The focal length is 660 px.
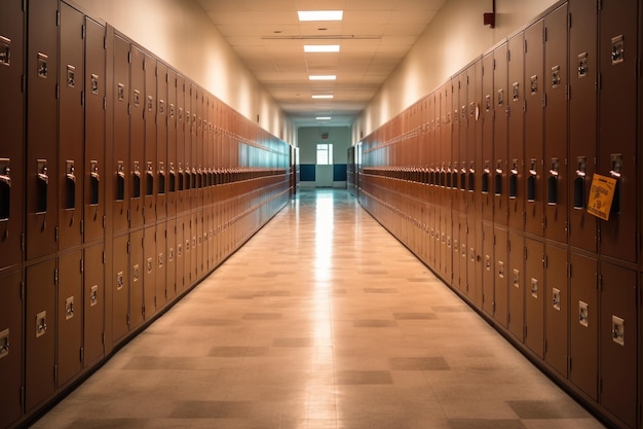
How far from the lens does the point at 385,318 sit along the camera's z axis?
603 cm

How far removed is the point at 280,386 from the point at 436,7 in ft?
21.2

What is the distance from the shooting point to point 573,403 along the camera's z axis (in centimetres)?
373

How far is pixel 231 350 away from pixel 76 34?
2.45m

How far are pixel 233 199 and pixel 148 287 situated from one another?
5.28 meters

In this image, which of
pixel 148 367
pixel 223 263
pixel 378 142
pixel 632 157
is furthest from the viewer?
pixel 378 142

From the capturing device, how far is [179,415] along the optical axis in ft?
11.7

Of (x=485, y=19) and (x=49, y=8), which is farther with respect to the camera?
(x=485, y=19)

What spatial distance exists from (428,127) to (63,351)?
20.3ft

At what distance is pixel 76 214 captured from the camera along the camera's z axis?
3.90 m

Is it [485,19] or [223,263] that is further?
[223,263]

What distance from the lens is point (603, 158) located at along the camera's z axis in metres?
3.25

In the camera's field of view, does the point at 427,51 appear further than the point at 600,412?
Yes

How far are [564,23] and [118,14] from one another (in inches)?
139

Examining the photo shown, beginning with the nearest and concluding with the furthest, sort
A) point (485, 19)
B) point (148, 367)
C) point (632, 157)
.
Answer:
1. point (632, 157)
2. point (148, 367)
3. point (485, 19)

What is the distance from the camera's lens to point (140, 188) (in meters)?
5.27

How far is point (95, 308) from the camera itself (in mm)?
4238

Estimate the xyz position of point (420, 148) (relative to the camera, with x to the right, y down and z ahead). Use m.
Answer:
(1.44, -0.96, 9.59)

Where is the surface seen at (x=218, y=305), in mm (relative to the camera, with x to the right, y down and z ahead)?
(-1043, 913, 6664)

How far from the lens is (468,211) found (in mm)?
6434

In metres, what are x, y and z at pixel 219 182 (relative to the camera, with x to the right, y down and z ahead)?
(-1.45, -0.45, 9.34)

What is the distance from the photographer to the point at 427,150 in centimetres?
894

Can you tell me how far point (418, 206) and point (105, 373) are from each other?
6.46 m
